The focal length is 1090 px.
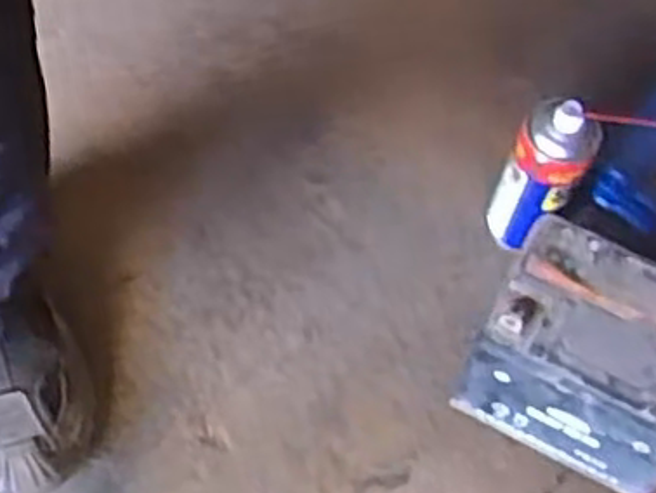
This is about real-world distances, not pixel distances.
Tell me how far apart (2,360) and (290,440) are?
0.26 m

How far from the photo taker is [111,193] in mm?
1061

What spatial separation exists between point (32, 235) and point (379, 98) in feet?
1.41

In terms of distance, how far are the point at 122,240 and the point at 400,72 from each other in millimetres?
368

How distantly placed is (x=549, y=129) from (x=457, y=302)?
20.7 centimetres

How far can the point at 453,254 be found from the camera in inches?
41.59

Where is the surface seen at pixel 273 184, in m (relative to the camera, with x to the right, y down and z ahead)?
(-0.053, -0.059, 1.058)

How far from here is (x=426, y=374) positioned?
0.98 meters

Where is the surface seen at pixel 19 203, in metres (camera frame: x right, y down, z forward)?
(-0.238, -0.033, 0.834)

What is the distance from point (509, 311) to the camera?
827 millimetres

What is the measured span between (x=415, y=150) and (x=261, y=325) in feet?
0.84

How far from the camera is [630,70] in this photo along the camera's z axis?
1143 millimetres

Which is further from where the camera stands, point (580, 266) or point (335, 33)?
point (335, 33)

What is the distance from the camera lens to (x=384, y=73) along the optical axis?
1.19 meters

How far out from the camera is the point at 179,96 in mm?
1129

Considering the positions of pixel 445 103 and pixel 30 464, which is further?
pixel 445 103

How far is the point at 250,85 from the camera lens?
1.12 m

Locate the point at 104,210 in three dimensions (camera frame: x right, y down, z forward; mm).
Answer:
(-214, -34, 1042)

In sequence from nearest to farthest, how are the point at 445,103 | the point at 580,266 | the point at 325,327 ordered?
the point at 580,266 → the point at 325,327 → the point at 445,103

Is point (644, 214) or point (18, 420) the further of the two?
point (644, 214)

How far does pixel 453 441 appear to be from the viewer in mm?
940

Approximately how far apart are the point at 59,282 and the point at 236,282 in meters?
0.16

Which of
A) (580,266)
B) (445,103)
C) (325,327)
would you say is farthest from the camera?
(445,103)
